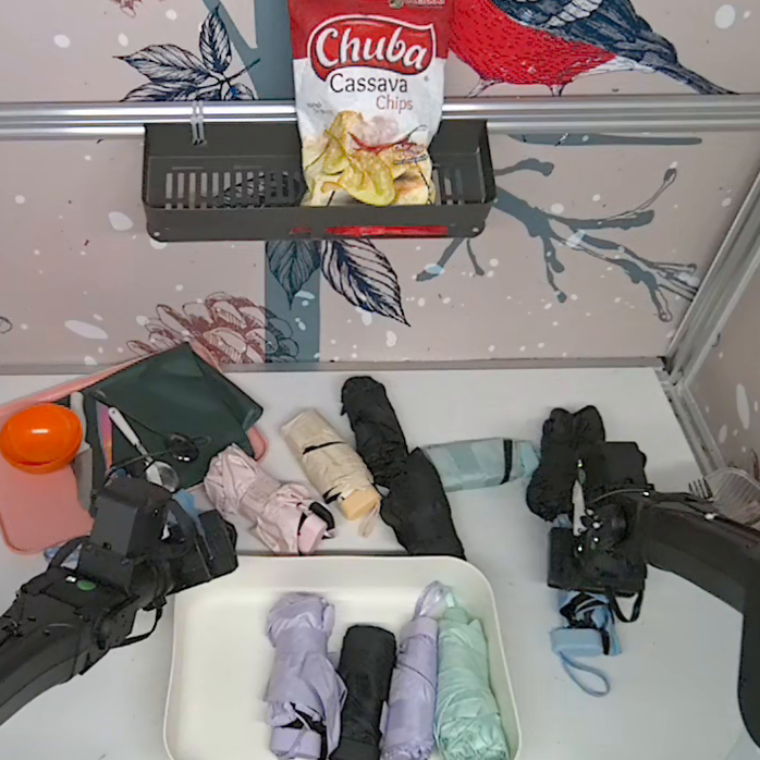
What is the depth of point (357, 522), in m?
1.04
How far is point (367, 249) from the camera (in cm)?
115.1
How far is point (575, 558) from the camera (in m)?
0.88
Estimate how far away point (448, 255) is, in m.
1.16
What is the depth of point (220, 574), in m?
0.81
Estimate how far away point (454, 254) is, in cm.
115.5
